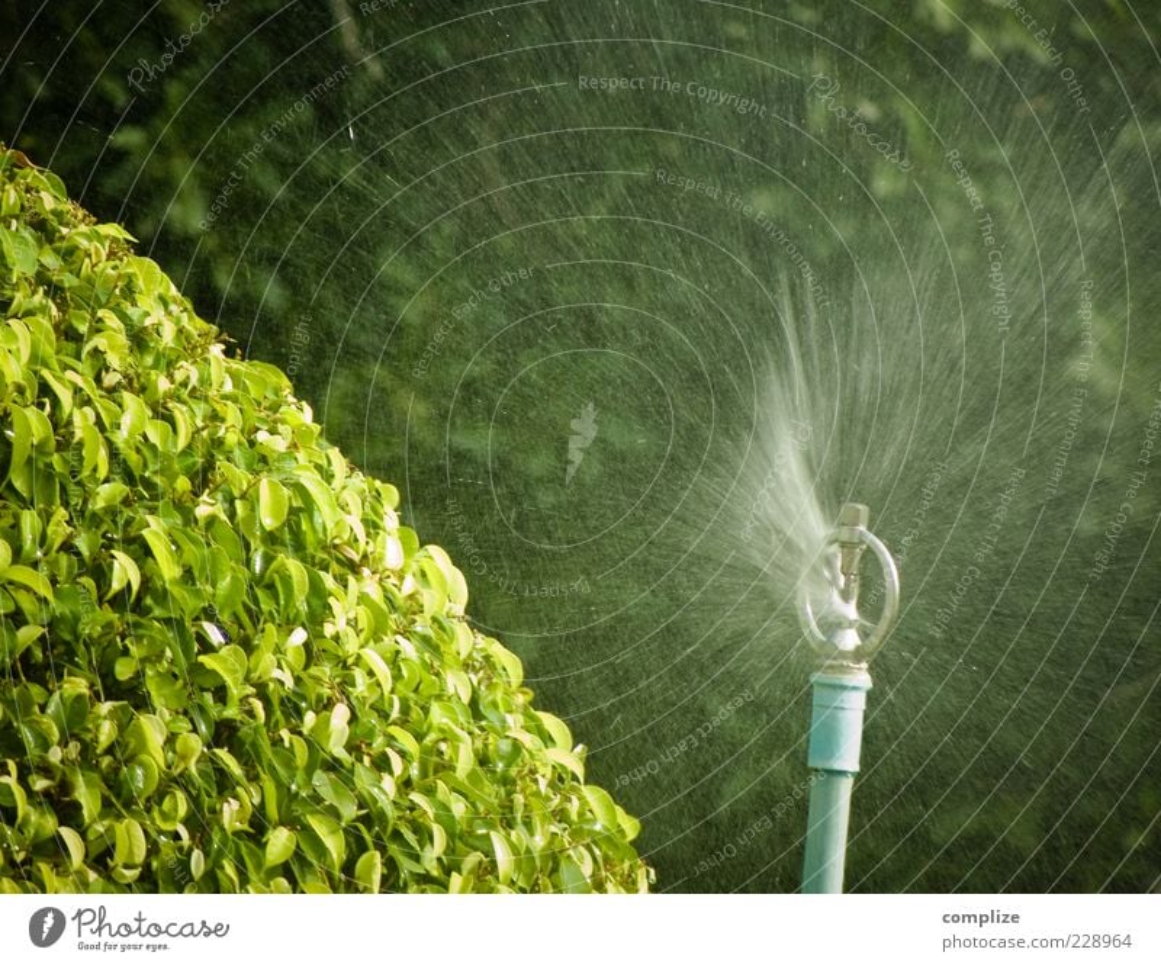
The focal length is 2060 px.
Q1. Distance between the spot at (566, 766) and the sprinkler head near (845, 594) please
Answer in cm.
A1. 18.7 cm

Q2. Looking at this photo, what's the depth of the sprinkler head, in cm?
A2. 103.6 cm

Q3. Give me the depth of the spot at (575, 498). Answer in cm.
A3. 107.5 cm

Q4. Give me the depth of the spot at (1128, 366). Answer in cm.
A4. 115.2 cm

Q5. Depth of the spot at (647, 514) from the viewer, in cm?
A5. 108.7 cm

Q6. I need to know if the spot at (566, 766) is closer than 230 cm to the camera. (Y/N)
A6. Y

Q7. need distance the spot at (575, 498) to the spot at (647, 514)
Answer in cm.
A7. 4.1 cm

